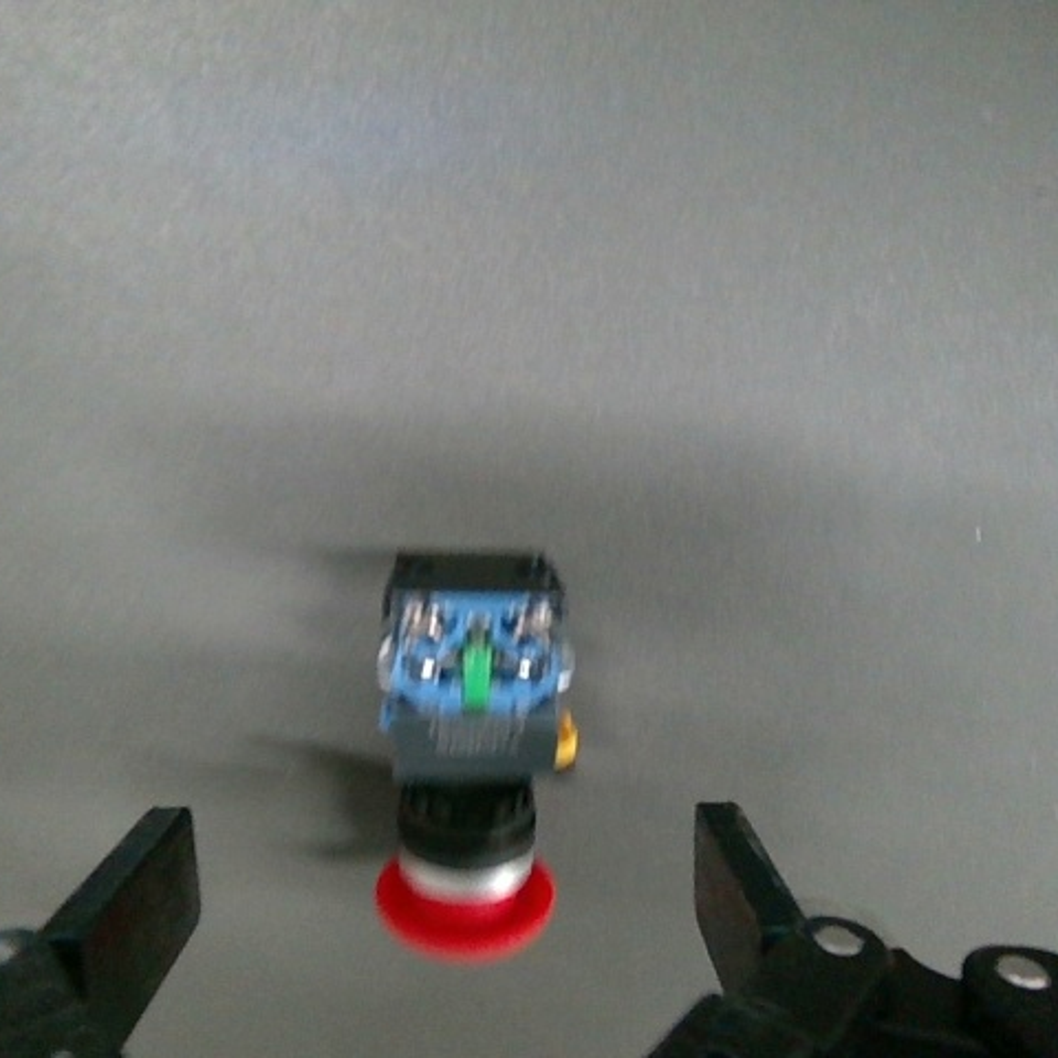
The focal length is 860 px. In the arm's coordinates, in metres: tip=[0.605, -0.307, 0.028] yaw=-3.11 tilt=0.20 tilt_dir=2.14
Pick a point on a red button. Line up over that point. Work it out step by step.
Red button: at (468, 752)
Spot straight below the gripper: (449, 861)
Offset right in the image ≈ 0.005 m
Offset up in the image ≈ 0.024 m
Image right, in the arm's axes = (cos(yaw), sin(yaw)) = (cos(-3.11), sin(-3.11)) = (-1.000, -0.032)
Image up, in the arm's axes = (-sin(yaw), cos(yaw)) = (0.032, -1.000)
Move = offset right × image right + offset up × image up = 0.005 × (-1.000, -0.032) + 0.024 × (0.032, -1.000) = (-0.004, -0.024) m
Target = tip + move = (0.605, -0.307) + (-0.004, -0.024) = (0.601, -0.331) m
Length of the move = √((-0.004)² + (-0.024)²) = 0.024 m
Lined up before the move (within 0.02 m)? 0.024 ≥ 0.02, so no
